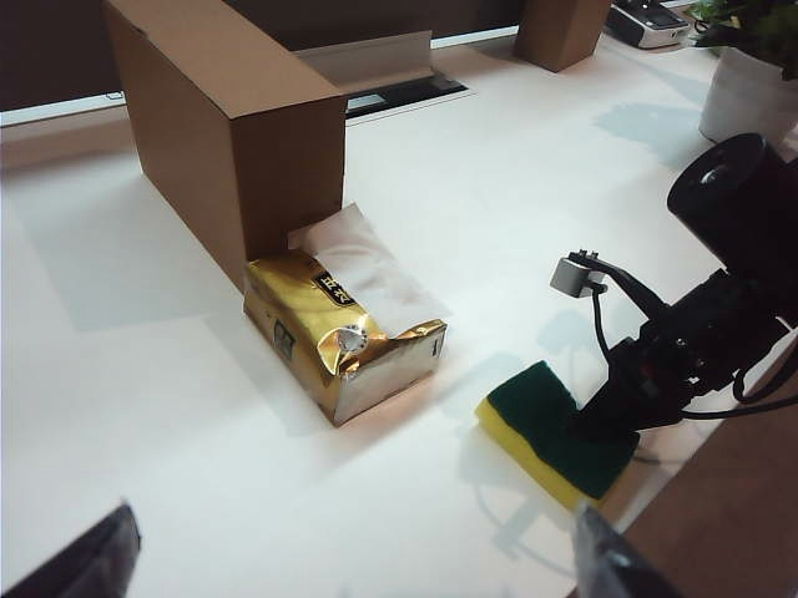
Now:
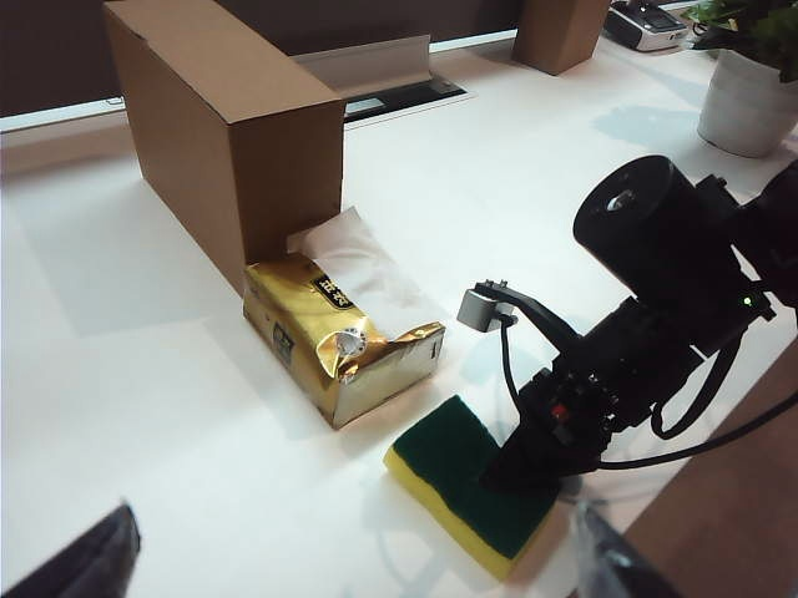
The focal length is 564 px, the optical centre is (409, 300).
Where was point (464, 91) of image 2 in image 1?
[465, 87]
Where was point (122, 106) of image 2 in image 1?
[123, 101]
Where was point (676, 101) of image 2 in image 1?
[678, 99]
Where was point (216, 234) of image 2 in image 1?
[217, 231]
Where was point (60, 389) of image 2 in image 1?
[60, 385]
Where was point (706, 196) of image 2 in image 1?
moved
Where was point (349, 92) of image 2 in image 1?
[350, 88]
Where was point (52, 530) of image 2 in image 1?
[53, 526]
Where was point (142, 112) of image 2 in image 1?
[143, 107]
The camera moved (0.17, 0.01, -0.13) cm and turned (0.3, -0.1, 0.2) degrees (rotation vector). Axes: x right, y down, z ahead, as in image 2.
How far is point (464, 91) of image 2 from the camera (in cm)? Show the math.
Same point in image 1: (465, 87)
Lens distortion: small
Corrected for the turn = (465, 87) rotated by (-0.3, 0.1, -0.2) degrees = (465, 90)
Disparity in x = 465 - 464 = 1 px, too small to triangulate
Depth by eye ≈ 89.5 cm
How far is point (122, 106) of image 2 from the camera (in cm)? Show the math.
Same point in image 1: (123, 101)
Lens distortion: small
Corrected for the turn = (123, 101) rotated by (-0.3, 0.1, -0.2) degrees = (124, 105)
Disparity in x = 124 - 122 = 2 px, too small to triangulate
Depth by eye ≈ 69.5 cm
